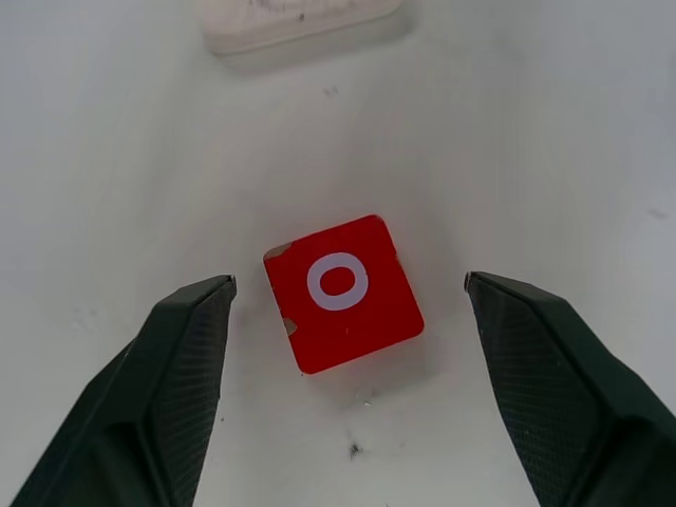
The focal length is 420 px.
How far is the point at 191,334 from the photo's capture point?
0.237ft

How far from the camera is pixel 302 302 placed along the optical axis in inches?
3.86

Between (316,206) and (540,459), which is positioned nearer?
(540,459)

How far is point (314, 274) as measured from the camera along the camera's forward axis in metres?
0.100

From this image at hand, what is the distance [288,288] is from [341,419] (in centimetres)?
3.6

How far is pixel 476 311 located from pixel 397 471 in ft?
0.143

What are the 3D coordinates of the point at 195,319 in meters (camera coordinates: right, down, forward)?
(-0.025, 0.012, 0.075)

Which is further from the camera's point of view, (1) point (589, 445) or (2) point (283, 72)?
(2) point (283, 72)

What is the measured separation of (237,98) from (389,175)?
0.053 meters

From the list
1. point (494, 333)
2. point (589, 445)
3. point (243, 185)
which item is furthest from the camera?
point (243, 185)

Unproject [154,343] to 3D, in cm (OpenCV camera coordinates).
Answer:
(-2.9, 1.5, 6.7)

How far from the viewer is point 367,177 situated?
0.124m

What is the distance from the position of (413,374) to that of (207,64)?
110 millimetres

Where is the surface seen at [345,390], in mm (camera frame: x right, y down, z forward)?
(4, 35, 107)

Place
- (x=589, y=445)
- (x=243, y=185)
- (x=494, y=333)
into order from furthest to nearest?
(x=243, y=185), (x=494, y=333), (x=589, y=445)

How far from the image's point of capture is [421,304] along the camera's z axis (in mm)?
114

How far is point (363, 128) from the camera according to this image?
12.8 centimetres

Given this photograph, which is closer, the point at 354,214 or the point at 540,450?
the point at 540,450

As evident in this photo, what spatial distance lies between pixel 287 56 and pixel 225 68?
20 millimetres

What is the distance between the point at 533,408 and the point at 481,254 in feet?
0.171

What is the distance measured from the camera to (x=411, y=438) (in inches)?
4.03

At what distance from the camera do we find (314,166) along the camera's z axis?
125mm

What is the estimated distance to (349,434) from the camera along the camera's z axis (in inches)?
4.07
